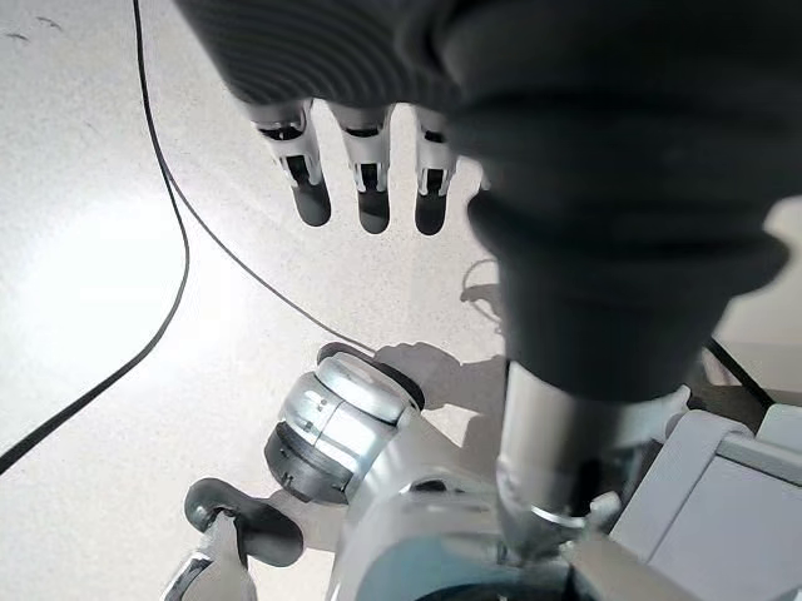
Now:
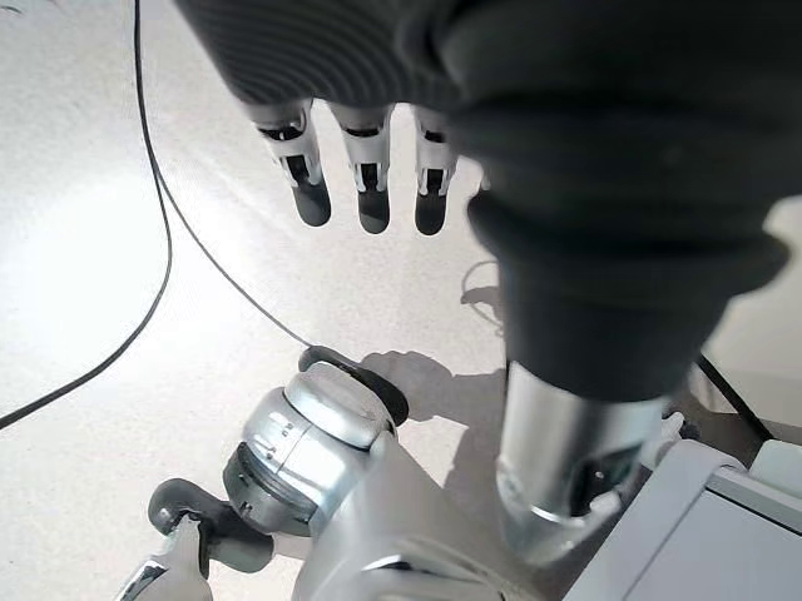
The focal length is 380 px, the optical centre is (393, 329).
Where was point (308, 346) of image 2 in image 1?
[325, 343]
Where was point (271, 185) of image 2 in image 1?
[278, 191]
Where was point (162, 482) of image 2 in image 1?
[194, 483]
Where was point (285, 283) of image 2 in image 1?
[298, 285]
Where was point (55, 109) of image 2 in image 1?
[68, 130]
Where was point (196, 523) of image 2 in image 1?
[231, 519]
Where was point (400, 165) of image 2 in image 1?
[400, 165]
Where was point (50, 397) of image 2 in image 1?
[80, 408]
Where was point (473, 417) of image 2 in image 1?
[485, 402]
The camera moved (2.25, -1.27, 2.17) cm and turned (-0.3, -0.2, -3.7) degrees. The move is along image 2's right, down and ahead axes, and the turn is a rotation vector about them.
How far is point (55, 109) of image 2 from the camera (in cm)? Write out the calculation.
Same point in image 1: (68, 130)
Lens distortion: too large to triangulate
Depth by eye ~ 54.1 cm
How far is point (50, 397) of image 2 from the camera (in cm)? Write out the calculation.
Same point in image 1: (80, 408)
Lens distortion: small
Corrected for the turn = (80, 408) rotated by (0.3, 0.2, 3.7) degrees = (78, 385)
Shift in x = 78 - 50 = 28 px
Pixels from centre = 78 - 393 = -315 px
Depth = (focal length * move right - pixels from centre * move ahead) / shift = (380 * 2.25 - (-315) * 2.17) / 28 = (855 - (-683.55)) / 28 = 1538.55 / 28 = 54.9 cm
